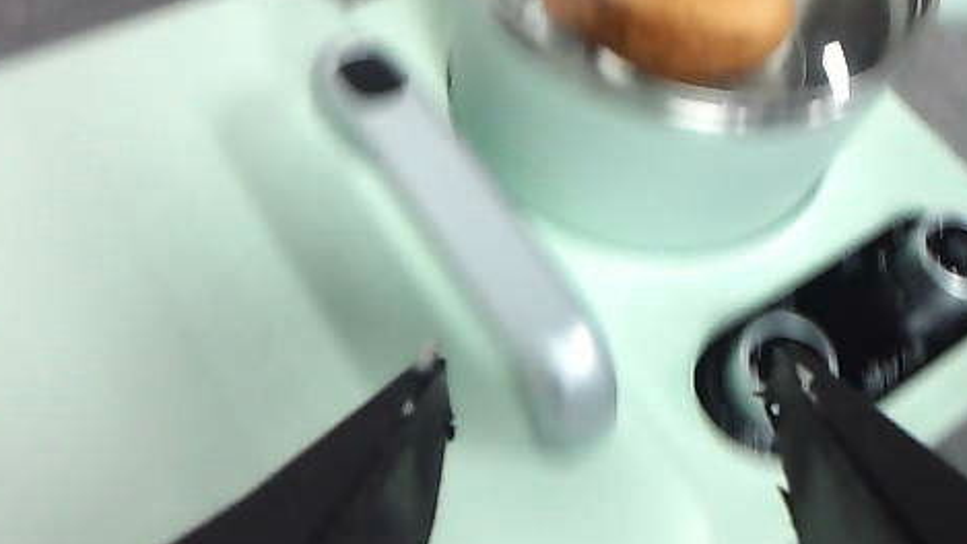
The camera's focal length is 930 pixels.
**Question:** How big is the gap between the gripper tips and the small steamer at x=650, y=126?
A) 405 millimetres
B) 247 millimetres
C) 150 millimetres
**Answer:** C)

